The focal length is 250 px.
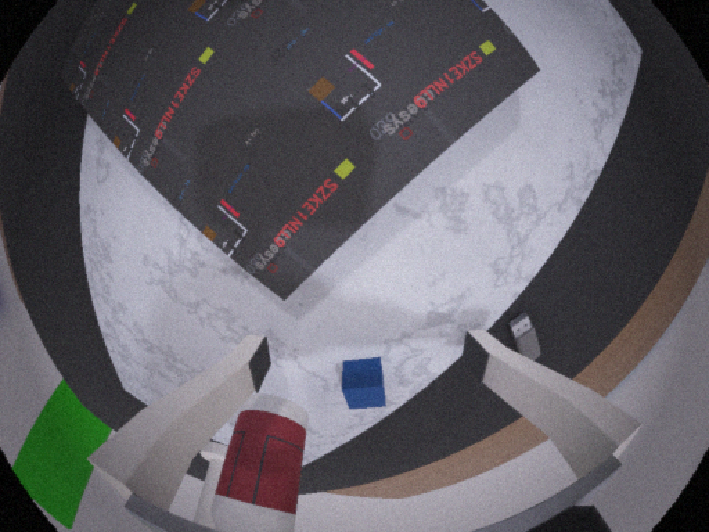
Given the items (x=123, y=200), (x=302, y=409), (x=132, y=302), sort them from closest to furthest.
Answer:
(x=123, y=200), (x=132, y=302), (x=302, y=409)

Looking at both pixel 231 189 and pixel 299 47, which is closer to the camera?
pixel 299 47

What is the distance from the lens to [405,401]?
16.0 cm

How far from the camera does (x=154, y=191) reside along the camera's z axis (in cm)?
8.9

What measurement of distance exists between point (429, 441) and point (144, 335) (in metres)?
0.28

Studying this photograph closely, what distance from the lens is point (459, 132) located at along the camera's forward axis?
6.5cm

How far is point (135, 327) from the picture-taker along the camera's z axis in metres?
0.14

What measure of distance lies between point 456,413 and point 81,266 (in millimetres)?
341

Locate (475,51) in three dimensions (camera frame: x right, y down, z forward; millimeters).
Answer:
(38, -68, 51)

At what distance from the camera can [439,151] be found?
0.07 m

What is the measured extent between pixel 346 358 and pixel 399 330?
36mm

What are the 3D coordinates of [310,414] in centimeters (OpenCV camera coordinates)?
(-3.5, 12.0, 17.3)

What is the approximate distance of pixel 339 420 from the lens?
0.577ft

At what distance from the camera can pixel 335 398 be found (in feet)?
0.52

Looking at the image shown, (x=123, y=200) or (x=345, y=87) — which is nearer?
(x=345, y=87)

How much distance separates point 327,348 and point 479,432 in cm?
22.0

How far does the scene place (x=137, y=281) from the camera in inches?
4.51
